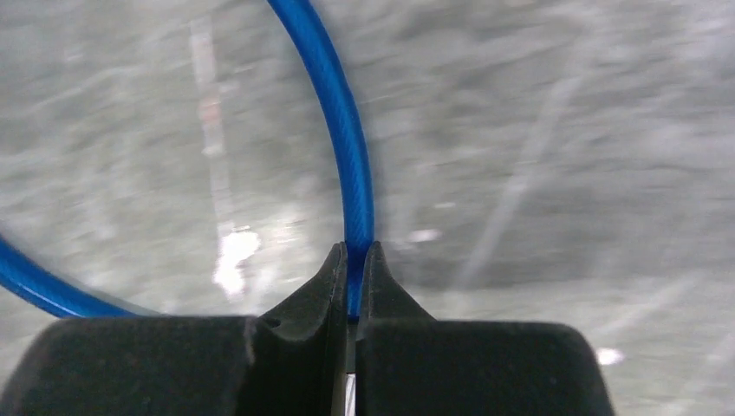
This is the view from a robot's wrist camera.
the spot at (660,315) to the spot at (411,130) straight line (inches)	5.5
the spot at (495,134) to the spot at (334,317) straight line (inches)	4.0
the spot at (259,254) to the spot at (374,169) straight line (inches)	2.4
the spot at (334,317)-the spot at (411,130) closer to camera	spot at (334,317)
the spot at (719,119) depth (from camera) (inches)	5.6
